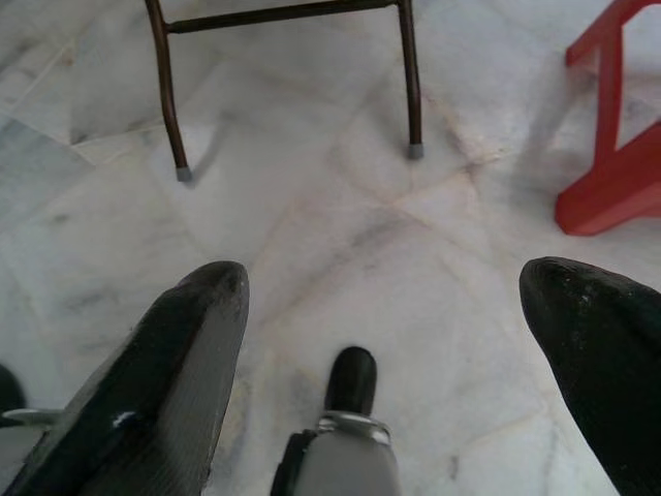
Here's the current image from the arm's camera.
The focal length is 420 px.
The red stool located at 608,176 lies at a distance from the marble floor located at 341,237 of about 38.4 cm.
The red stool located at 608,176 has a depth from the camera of 53.2 cm.
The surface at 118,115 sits 80.2 cm from the camera.
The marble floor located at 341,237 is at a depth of 68.9 cm.
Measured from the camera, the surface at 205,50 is 82.4 cm away.
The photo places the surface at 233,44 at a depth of 82.6 cm.
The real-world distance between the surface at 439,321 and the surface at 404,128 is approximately 33.1 cm.
